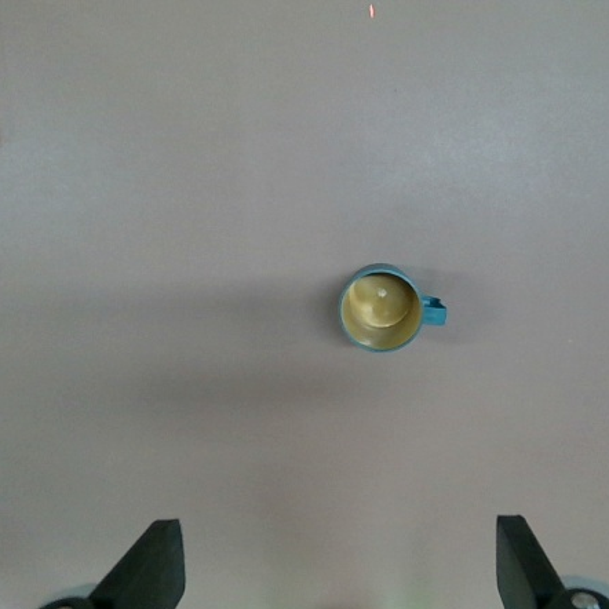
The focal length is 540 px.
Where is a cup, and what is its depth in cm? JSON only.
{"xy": [386, 310], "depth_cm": 59.9}
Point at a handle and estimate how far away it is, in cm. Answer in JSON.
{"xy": [434, 310], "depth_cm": 56.6}
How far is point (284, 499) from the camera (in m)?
0.661
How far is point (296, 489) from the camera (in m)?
0.658
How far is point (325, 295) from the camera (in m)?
0.604
